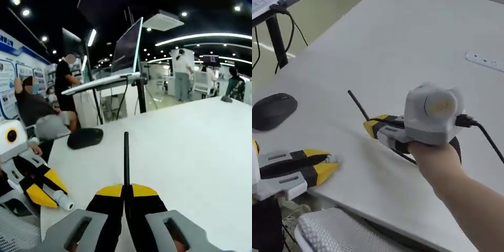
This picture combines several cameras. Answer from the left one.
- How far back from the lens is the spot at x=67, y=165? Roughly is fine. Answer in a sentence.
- From the lens, the spot at x=67, y=165 is about 197 millimetres away.
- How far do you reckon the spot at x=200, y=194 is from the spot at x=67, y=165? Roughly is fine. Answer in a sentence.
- In the real scene, the spot at x=200, y=194 and the spot at x=67, y=165 are separated by 244 millimetres, point to point.
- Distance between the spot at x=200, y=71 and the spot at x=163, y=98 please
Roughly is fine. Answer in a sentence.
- The distance of the spot at x=200, y=71 from the spot at x=163, y=98 is about 1762 millimetres.
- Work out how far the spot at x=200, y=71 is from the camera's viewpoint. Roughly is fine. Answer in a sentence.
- The picture puts the spot at x=200, y=71 at a depth of 2226 millimetres.
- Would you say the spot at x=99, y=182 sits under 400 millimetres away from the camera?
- Yes
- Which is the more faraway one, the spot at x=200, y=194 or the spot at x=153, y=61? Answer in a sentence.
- Given the spot at x=200, y=194 and the spot at x=153, y=61, the farther one from the lens is the spot at x=153, y=61.
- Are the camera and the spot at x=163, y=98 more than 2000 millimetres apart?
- Yes
